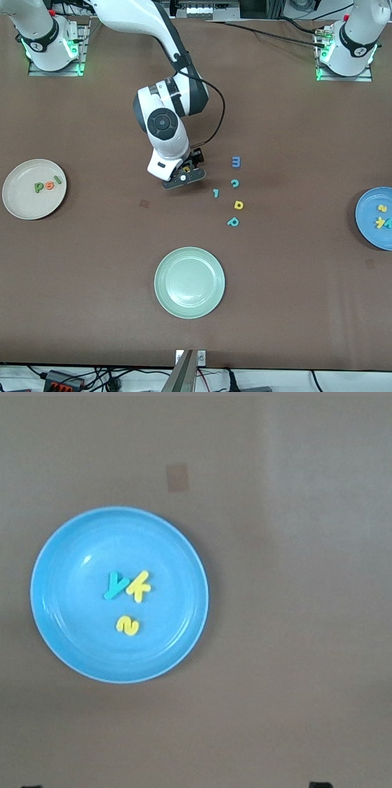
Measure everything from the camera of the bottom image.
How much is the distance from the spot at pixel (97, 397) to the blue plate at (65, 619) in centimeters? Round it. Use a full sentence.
The distance of the spot at pixel (97, 397) from the blue plate at (65, 619) is about 25 cm.
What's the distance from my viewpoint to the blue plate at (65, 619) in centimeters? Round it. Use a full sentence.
The camera is separated from the blue plate at (65, 619) by 52 cm.
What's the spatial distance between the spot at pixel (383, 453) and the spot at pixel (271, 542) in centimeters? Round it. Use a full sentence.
distance from the spot at pixel (383, 453) to the spot at pixel (271, 542) is roughly 16 cm
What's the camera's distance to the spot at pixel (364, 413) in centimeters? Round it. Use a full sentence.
The spot at pixel (364, 413) sits 50 cm from the camera.
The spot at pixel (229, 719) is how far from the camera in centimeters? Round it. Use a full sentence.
From where the picture was taken, the spot at pixel (229, 719) is about 54 cm away.
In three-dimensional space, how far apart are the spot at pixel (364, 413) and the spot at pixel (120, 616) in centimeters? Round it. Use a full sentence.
Measured point to point, the spot at pixel (364, 413) and the spot at pixel (120, 616) are 36 cm apart.
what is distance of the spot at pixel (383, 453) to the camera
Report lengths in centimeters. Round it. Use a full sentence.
The spot at pixel (383, 453) lies at roughly 51 cm from the camera.
